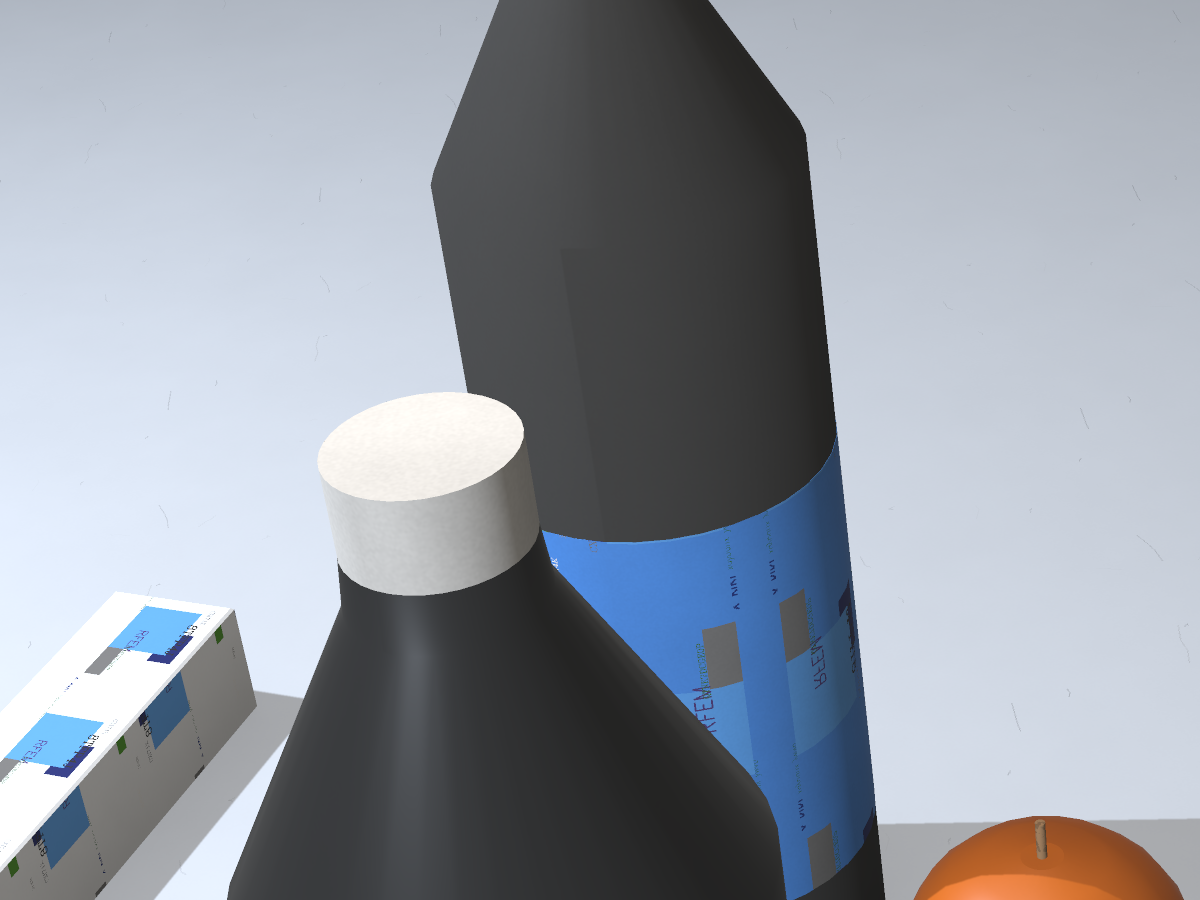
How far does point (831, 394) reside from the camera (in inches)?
27.60

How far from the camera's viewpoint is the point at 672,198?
0.639 m

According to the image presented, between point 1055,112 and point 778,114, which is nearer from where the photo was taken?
point 778,114

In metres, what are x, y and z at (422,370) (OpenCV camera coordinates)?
(-0.066, -0.030, 1.089)

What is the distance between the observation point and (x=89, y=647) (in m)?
0.886

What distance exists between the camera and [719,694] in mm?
702

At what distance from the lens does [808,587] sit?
70.2 centimetres

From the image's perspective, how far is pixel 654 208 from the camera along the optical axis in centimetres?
63.9

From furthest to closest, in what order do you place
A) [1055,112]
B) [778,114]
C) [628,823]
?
[1055,112]
[778,114]
[628,823]

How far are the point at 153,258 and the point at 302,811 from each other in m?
0.794

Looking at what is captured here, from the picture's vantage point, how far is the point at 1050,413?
100.4 cm

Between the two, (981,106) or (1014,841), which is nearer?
(1014,841)

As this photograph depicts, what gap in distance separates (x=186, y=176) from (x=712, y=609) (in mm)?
635

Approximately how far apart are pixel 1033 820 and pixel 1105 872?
2.8 cm

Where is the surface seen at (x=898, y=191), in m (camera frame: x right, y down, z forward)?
(0.119, -0.103, 1.165)

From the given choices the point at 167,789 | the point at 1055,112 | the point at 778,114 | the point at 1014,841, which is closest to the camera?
the point at 778,114

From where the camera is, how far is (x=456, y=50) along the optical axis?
1.350 metres

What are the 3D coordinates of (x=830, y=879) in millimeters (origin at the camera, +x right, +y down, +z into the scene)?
(59, 110, 745)

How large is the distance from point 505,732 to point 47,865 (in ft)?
1.410

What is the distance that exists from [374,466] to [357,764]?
4.4cm

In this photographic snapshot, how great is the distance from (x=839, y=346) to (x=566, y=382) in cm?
41.5

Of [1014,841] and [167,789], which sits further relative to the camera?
[167,789]

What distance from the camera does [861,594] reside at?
92.4 cm
